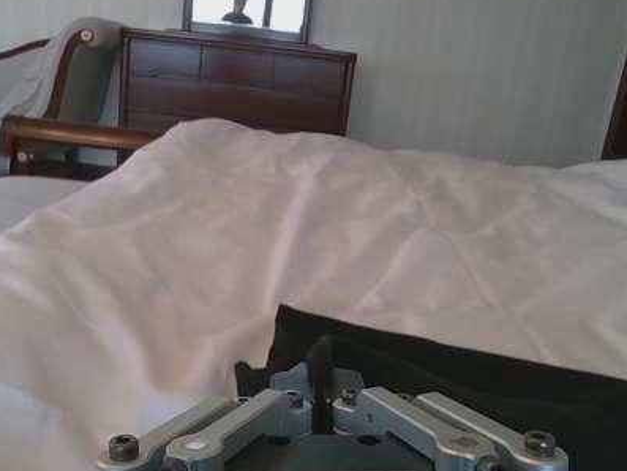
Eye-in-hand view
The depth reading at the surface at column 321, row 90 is 3.12 m.
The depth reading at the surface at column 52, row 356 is 0.35 m.
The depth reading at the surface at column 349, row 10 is 3.50 m.
